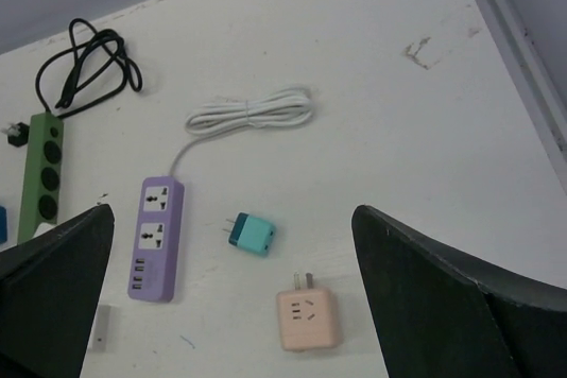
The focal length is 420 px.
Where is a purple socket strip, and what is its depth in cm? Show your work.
Location: (159, 211)
Edge pixels: (150, 301), (162, 176)
Size in the image = √((162 − 150)² + (301 − 176)²) = 126 px
Actual size ≈ 15.8 cm
Depth = focal length × actual size ÷ size in the image = 420 × 15.8 ÷ 126 = 52.7 cm
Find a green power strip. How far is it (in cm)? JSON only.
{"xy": [44, 147], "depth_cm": 62.9}
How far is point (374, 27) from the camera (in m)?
0.572
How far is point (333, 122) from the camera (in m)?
0.541
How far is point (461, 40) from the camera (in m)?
0.526
